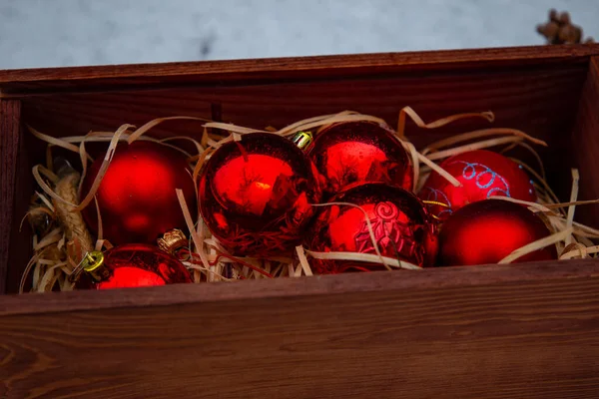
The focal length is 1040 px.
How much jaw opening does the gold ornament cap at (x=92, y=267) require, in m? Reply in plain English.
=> Something like 0.015 m.
